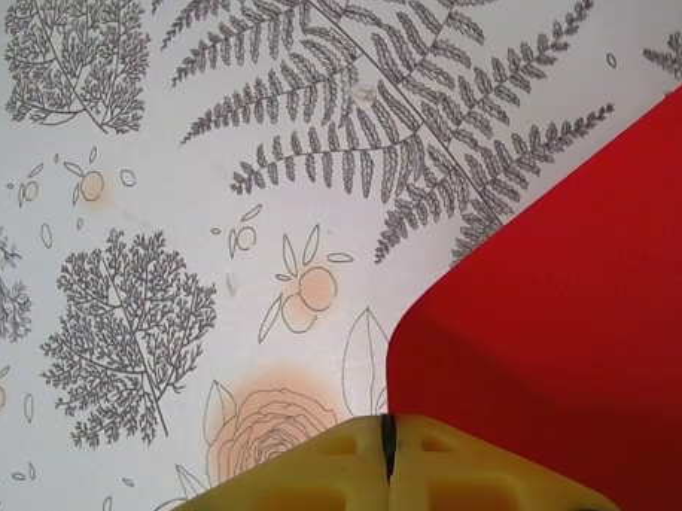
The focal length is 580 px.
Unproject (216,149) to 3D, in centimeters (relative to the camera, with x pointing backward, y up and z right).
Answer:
(-15.9, 2.9, -3.4)

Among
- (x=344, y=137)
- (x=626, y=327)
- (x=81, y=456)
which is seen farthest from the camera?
(x=81, y=456)

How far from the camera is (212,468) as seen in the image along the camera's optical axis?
15.2cm

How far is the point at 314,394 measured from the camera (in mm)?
142

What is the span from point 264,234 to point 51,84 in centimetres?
9.6

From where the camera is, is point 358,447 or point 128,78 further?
point 128,78

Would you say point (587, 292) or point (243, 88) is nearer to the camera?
point (587, 292)

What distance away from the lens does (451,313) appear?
121 millimetres

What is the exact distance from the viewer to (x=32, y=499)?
17.8cm

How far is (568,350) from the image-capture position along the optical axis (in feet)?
0.35

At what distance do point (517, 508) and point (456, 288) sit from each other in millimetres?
60

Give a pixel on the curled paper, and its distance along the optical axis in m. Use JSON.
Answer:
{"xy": [645, 255], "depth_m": 0.104}

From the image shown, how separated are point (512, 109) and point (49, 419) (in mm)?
155

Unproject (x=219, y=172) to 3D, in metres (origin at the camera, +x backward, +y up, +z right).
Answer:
(-0.158, 0.023, -0.033)

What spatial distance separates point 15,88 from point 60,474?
4.83 inches

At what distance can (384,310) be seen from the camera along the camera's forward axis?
0.14 meters

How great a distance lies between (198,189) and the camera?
0.16 metres

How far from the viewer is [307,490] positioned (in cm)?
7.3
